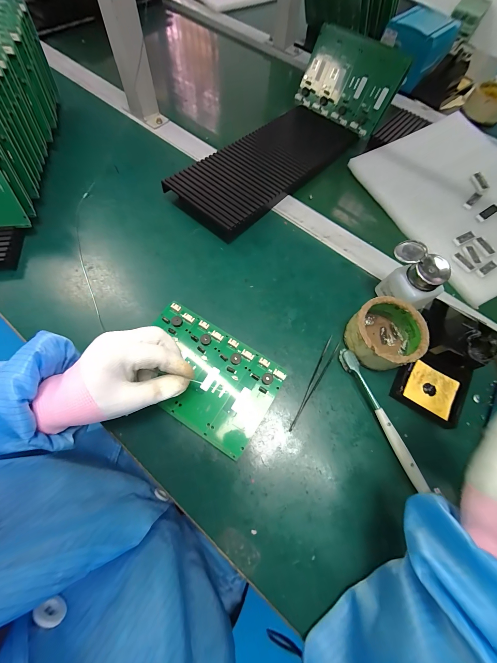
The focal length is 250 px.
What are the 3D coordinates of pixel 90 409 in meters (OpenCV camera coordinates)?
(-0.136, 0.067, 0.218)

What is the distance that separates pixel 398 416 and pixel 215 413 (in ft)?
0.733

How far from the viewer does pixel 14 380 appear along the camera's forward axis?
0.201m

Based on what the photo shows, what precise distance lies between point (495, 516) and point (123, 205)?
0.567 m

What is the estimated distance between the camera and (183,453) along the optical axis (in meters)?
0.287

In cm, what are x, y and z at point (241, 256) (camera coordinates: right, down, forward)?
(-1.0, -11.4, 39.2)

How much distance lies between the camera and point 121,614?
0.175 meters

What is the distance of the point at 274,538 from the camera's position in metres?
0.259

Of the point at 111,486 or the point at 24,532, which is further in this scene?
the point at 111,486

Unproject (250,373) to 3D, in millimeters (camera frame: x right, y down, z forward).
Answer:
(2, 52, 315)

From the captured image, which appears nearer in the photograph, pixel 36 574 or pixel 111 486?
pixel 36 574

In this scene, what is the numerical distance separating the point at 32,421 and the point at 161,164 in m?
0.449

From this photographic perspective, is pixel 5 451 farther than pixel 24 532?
Yes

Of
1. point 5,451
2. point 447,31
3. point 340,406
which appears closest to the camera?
point 5,451

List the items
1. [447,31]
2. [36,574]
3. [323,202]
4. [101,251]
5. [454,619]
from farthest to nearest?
[447,31] → [323,202] → [101,251] → [454,619] → [36,574]

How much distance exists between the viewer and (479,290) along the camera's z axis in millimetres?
389

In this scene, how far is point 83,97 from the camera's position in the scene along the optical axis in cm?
52.7

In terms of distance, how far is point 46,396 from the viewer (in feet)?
0.715

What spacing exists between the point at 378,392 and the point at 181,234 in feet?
1.203

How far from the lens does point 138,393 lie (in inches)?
9.03

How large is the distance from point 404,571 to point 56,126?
785 millimetres

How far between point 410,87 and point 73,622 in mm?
992

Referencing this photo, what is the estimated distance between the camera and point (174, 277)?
14.78 inches
